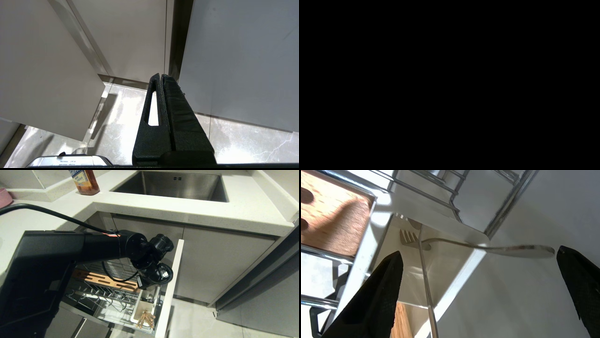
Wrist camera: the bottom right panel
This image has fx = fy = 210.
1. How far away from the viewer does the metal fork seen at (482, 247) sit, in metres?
It's 0.151 metres away.
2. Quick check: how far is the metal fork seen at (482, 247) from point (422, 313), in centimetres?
8.5 centimetres or so.
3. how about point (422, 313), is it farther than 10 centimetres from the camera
Yes
